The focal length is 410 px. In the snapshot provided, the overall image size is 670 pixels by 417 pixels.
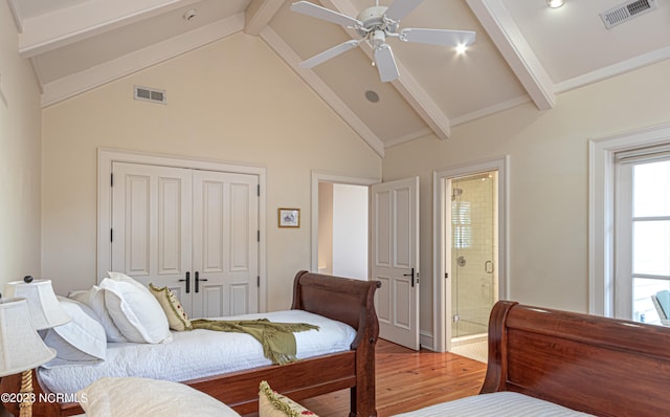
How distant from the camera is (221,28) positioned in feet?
14.9

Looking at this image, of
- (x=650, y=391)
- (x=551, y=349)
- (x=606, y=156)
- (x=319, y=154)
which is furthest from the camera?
(x=319, y=154)

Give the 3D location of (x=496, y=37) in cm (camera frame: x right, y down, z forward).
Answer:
(131, -138, 333)

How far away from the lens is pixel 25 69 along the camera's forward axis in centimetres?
283

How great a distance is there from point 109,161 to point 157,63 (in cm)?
112

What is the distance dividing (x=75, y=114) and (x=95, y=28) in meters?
1.29

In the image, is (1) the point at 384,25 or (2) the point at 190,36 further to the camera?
(2) the point at 190,36

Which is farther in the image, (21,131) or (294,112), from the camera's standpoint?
(294,112)

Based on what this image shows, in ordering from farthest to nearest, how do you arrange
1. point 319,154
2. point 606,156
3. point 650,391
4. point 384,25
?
1. point 319,154
2. point 606,156
3. point 384,25
4. point 650,391

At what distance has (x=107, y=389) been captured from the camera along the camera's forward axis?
111cm

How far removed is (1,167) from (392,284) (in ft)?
13.4

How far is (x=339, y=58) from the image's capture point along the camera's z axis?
15.1ft

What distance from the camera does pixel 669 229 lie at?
298 centimetres

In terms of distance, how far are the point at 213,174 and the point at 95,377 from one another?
8.92ft

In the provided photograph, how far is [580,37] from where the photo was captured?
312 cm

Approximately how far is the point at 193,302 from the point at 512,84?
3.81m

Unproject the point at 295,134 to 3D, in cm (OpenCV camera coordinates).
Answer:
(-48, -91, 505)

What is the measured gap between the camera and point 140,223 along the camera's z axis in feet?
13.5

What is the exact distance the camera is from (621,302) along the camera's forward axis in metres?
3.19

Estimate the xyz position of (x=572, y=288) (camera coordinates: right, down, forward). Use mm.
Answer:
(1971, 666, 3426)

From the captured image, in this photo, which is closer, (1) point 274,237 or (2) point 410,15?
(2) point 410,15

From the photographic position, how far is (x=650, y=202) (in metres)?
3.09

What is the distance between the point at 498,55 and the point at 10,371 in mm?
3836
